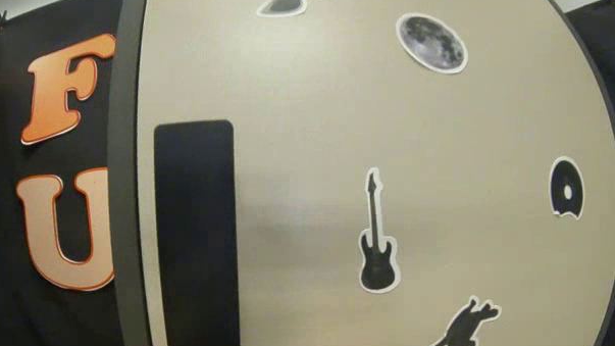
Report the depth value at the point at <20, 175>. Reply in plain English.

It's roughly 56.0 cm from the lens.

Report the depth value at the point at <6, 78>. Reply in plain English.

It's roughly 55.4 cm from the lens.

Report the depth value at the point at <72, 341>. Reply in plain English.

It's roughly 56.0 cm from the lens.

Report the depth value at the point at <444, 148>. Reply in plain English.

It's roughly 16.8 cm from the lens.

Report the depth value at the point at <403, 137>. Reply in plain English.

It's roughly 16.5 cm from the lens.

